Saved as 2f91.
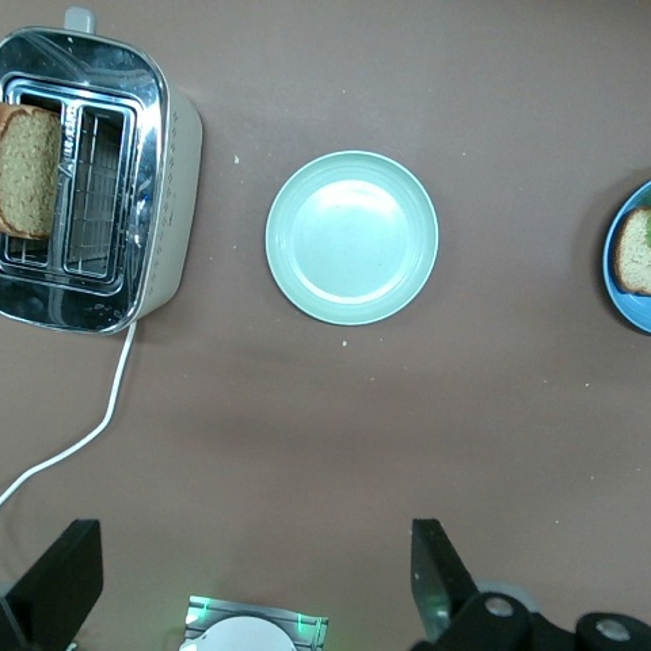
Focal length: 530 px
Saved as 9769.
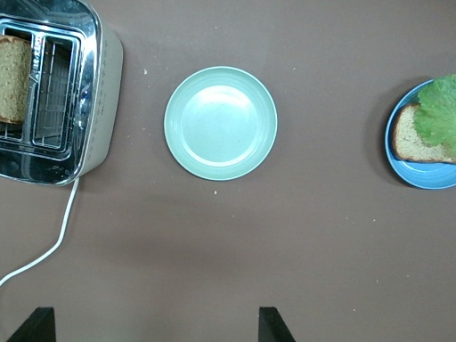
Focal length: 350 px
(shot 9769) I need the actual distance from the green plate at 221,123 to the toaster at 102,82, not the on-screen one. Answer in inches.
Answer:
9.1
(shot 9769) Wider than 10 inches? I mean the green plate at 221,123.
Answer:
No.
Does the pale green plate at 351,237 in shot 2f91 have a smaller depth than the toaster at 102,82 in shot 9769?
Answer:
No.
